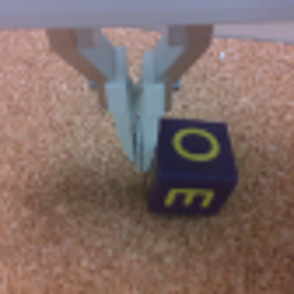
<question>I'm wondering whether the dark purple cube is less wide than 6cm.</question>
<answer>Yes</answer>
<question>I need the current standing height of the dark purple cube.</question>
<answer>4cm</answer>
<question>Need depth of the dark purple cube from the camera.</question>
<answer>16cm</answer>
